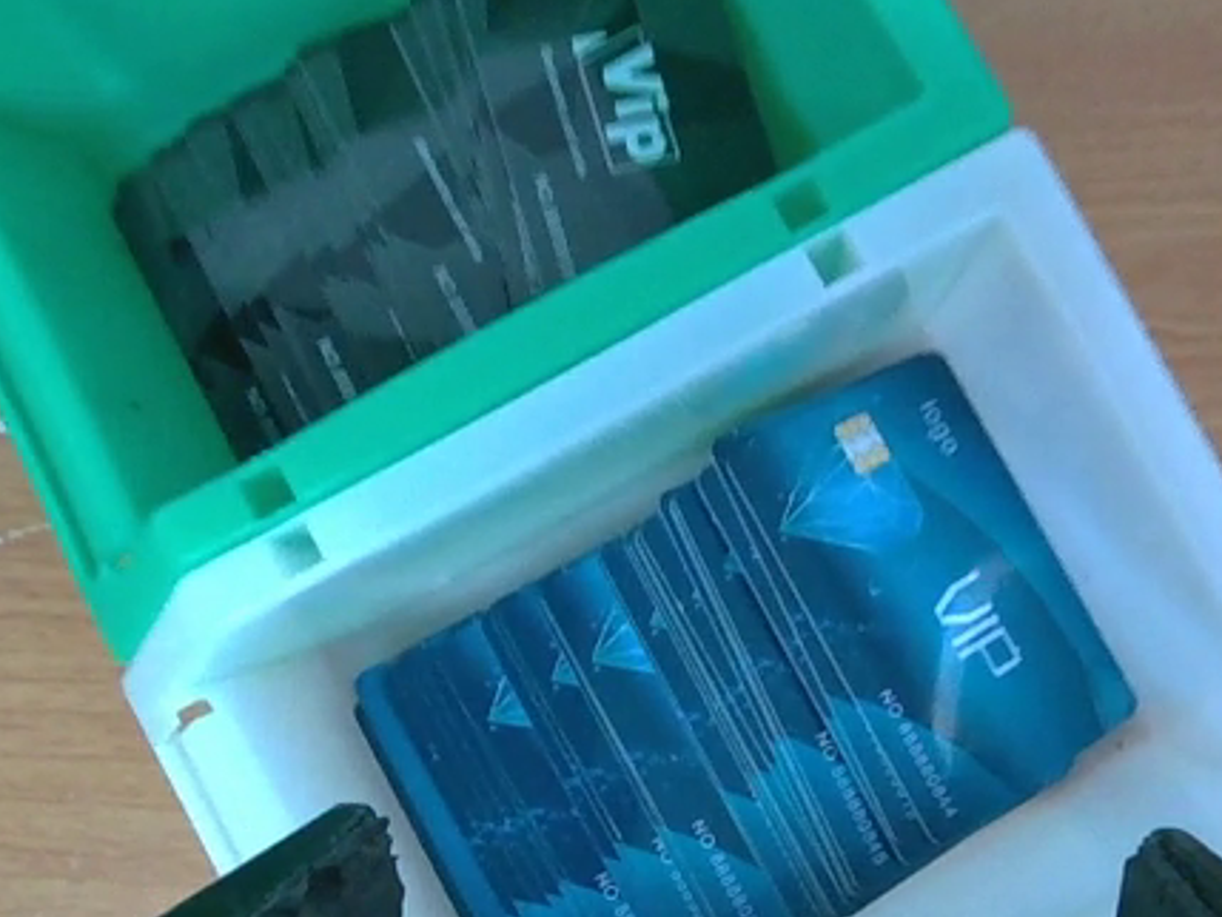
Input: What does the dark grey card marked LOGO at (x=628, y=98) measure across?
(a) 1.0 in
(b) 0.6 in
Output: b
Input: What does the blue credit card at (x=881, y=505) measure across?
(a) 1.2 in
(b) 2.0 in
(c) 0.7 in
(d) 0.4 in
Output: b
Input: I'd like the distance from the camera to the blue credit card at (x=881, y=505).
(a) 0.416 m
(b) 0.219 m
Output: b
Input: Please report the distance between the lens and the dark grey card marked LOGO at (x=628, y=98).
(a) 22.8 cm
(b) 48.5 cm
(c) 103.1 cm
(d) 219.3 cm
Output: a
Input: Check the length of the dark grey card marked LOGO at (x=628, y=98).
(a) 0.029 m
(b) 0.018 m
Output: a
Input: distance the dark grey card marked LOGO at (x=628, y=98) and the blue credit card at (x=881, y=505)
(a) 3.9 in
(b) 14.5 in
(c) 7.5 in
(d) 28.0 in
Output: a
